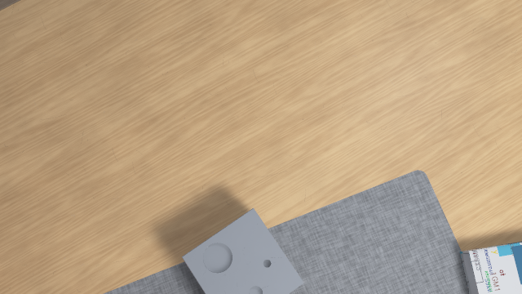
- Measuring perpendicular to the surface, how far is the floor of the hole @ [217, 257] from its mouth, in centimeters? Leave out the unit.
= 0.3
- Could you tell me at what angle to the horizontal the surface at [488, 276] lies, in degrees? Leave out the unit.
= 0
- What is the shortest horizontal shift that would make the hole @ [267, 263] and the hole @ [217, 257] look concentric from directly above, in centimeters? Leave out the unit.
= 4.5
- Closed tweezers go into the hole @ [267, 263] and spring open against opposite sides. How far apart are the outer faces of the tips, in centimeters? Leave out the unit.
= 0.7
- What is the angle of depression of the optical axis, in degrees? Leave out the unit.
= 78
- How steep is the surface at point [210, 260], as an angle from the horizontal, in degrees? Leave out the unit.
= 0
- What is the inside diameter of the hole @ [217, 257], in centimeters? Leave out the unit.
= 2.7
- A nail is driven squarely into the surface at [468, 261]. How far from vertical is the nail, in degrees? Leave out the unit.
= 88
